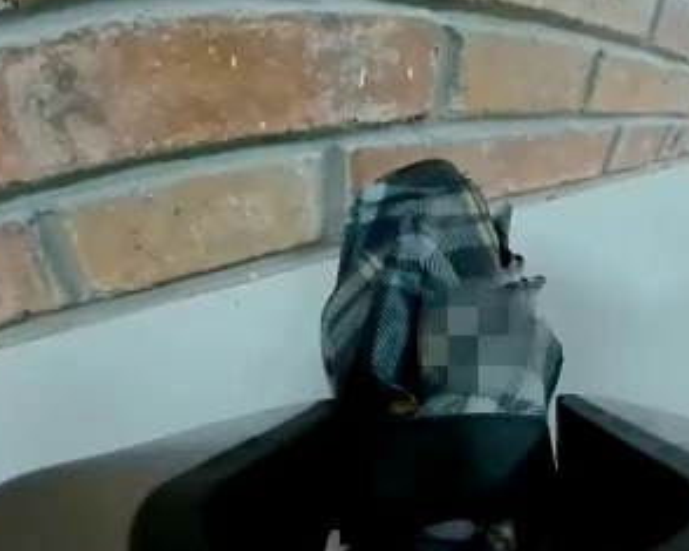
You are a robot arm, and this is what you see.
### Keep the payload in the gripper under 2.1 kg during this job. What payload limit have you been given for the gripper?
The payload limit is 2.1 kg.

### I need to know: is the point at x=230, y=270 nearer the camera than the point at x=181, y=71 is? Return JSON.
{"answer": false}

### I want the one farther from the camera, the point at x=558, y=66 or the point at x=617, y=191. Return JSON.
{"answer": "point at x=617, y=191"}

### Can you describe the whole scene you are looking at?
Reddish-orange bricks with grey mortar run across the top of the view, with a plain pale surface below them. In the middle is a bundle of black, grey and white plaid fabric, partly hidden by a pixelated patch. Dark gripper jaws are at the bottom of the view.

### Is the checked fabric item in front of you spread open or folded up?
Folded up

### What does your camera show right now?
A bundled plaid fabric item, which looks like a folded umbrella, sits between dark gripper jaws near a brick wall.

### Determine whether the point at x=378, y=52 is positioned at a distance of less than 0.3 m from the camera. Return JSON.
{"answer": true}

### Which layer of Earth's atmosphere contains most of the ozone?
The stratosphere

### What's the z-distance of the umbrella seen at x=425, y=298 from the camera (metres)? Return JSON.
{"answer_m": 0.085}

